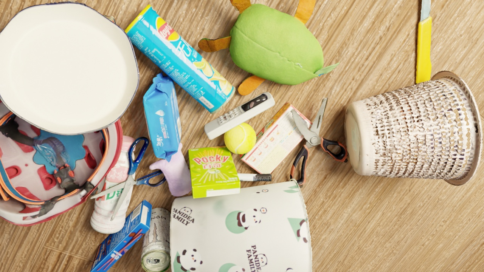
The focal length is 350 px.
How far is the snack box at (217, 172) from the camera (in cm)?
66.7
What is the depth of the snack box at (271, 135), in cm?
74.1
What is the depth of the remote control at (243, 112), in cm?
68.8
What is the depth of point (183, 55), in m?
0.591
